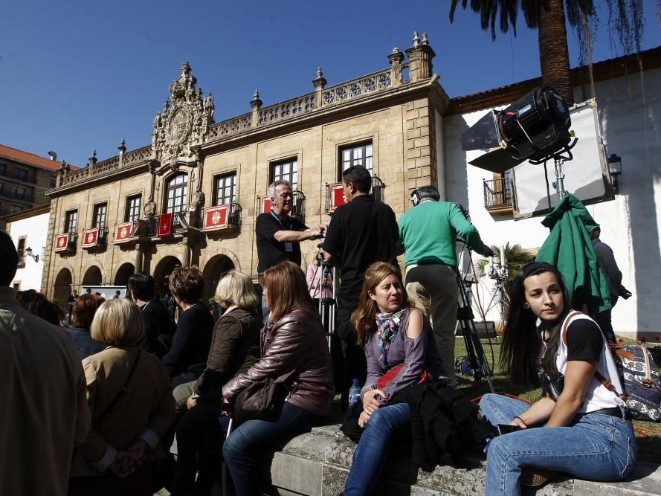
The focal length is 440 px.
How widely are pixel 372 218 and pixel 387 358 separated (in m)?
1.30

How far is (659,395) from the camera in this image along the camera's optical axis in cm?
208

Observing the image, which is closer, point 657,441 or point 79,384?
point 79,384

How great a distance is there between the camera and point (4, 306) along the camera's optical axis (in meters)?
1.53

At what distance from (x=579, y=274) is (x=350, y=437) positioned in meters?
2.04

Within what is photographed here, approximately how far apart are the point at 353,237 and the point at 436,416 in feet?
5.73

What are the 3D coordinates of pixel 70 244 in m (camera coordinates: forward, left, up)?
(24.19, 14.61, 0.21)

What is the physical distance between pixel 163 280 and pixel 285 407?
19.0 metres

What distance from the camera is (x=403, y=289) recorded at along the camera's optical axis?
9.83ft

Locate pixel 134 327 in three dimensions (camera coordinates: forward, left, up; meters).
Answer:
(2.66, 1.20, -0.49)

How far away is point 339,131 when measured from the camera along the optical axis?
16345 mm

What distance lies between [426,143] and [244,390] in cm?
1278

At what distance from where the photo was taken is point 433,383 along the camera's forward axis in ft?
8.06

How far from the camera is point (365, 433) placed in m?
2.39

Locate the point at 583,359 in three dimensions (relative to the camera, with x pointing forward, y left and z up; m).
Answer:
(2.08, -1.18, -0.52)

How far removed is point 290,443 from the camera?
2.84m

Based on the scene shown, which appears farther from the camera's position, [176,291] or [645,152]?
[645,152]

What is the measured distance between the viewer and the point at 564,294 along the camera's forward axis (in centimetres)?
238

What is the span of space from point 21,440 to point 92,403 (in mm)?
986

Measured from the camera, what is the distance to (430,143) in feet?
47.0

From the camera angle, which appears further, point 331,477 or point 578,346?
point 331,477

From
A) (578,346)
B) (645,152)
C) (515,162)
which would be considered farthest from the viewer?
(645,152)

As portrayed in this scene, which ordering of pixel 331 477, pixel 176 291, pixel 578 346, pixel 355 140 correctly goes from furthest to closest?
pixel 355 140 → pixel 176 291 → pixel 331 477 → pixel 578 346
